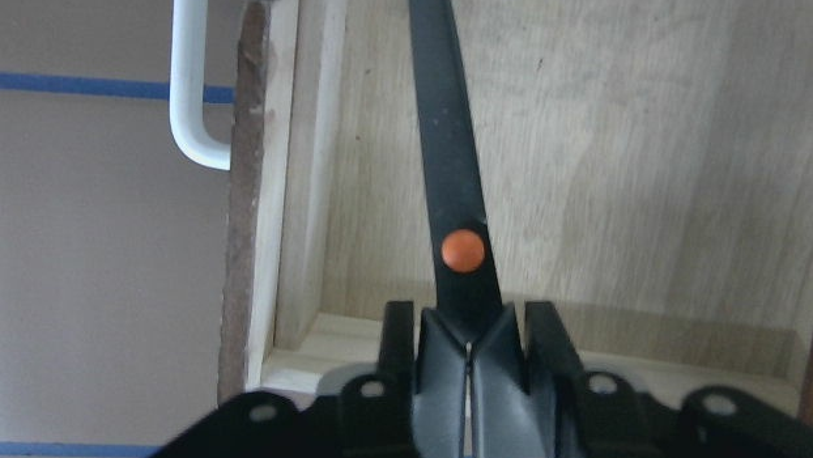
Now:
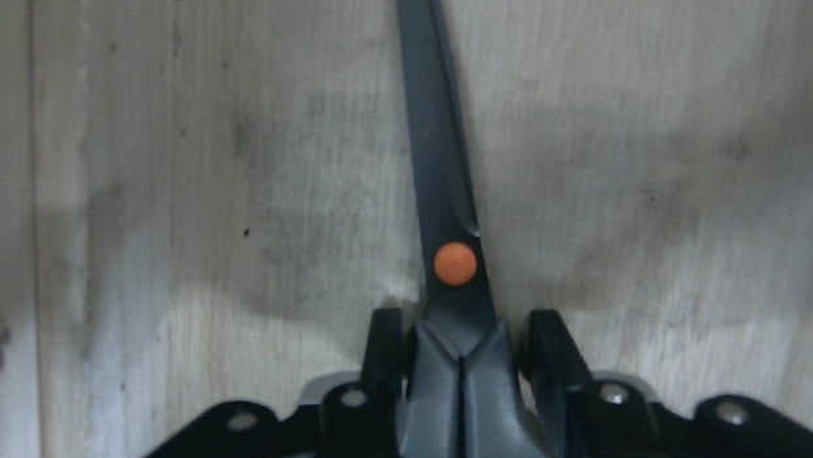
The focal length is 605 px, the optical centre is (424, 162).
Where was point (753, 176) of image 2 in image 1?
out of view
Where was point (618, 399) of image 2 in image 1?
on the gripper
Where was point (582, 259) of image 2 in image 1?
out of view
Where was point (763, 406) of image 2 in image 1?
on the gripper
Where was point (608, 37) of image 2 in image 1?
out of view
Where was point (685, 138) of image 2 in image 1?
out of view
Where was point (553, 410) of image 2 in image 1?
on the gripper
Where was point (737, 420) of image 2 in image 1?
on the gripper
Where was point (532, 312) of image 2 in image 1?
on the gripper
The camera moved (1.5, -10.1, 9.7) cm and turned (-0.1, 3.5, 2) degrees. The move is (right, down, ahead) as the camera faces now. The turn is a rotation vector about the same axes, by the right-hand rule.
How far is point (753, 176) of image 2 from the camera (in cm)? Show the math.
Match in image 1: out of view, so can't triangulate
Depth ≈ 14.5 cm
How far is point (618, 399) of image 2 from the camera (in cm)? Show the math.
Match in image 1: it moves with the camera, so can't triangulate
Depth ≈ 11.1 cm
